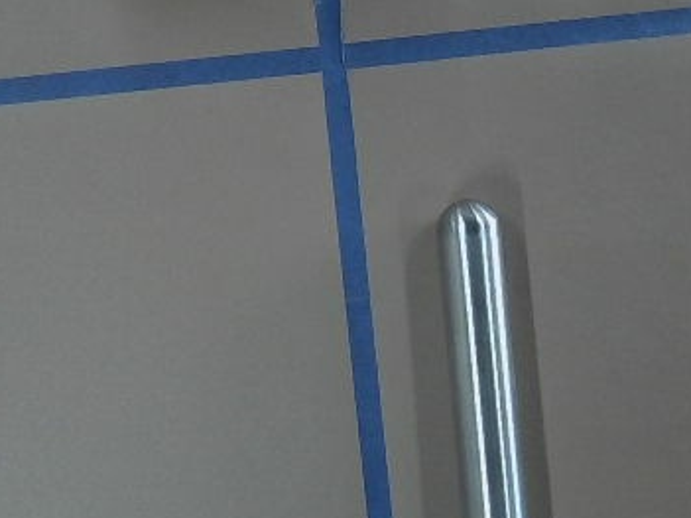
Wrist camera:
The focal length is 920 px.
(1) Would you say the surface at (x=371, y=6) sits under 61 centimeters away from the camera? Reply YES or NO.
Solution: YES.
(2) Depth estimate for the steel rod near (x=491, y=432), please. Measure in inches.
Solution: Roughly 13.8 inches.
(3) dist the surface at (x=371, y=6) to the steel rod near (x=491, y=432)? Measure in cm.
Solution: Roughly 16.8 centimeters.
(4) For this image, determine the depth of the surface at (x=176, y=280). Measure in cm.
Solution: Roughly 35.3 centimeters.
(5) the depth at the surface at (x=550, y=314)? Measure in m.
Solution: Roughly 0.359 meters.
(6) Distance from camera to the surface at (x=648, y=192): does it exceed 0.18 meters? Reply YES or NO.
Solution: YES.
